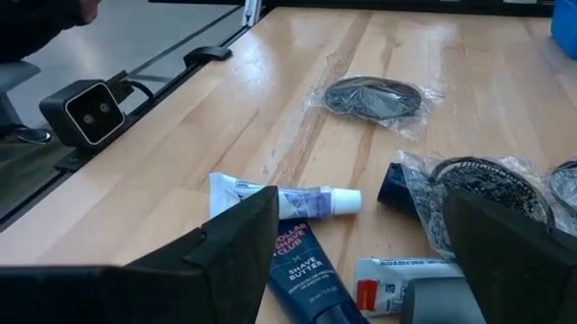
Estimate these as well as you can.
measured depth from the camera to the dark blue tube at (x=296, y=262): 17.0 cm
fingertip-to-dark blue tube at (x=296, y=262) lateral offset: left 2.6 cm
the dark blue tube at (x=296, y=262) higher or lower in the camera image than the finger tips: lower
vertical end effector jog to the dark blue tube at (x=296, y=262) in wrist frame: down 6.1 cm
